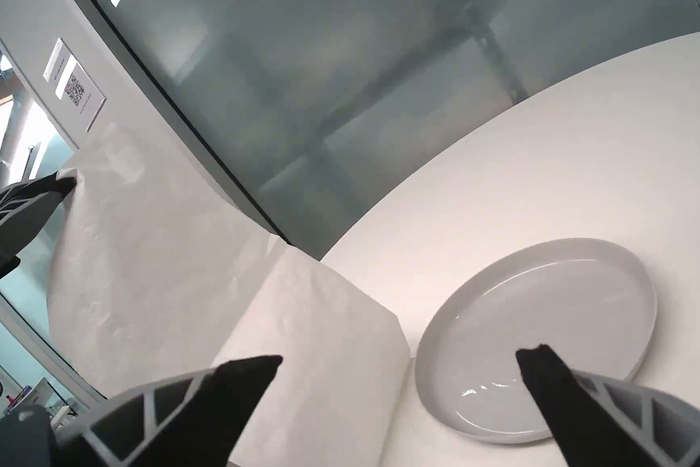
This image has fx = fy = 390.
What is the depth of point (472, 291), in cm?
36.1
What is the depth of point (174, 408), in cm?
7.6
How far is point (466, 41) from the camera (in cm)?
89.8
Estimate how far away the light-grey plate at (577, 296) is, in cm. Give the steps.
Real span ≈ 18.0 cm
Opposite edges: (430, 413), (641, 262)
Span in pixels = √((641 - 430)² + (413 - 262)²) = 259 px
Depth = focal length · real span / span in pixels = 390 · 18.0 / 259 = 27.1 cm
